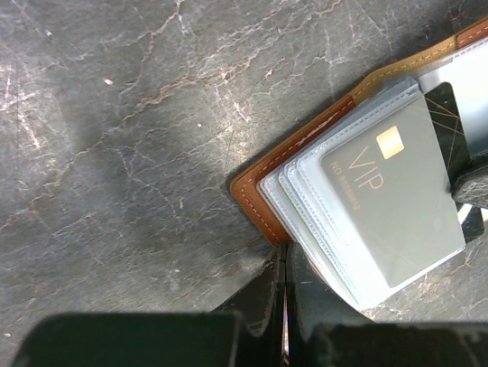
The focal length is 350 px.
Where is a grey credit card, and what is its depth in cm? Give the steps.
Pixel: (388, 178)
Endpoints: (353, 224), (446, 171)
Span in pixels = √((446 - 353)² + (224 - 171)²) = 107 px
Real span ≈ 4.4 cm
Depth = focal length · real span / span in pixels = 350 · 4.4 / 107 = 14.4 cm
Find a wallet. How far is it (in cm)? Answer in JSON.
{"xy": [482, 59], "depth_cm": 13.0}
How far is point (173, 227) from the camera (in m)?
0.13
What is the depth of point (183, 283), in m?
0.14
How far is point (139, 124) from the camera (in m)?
0.11
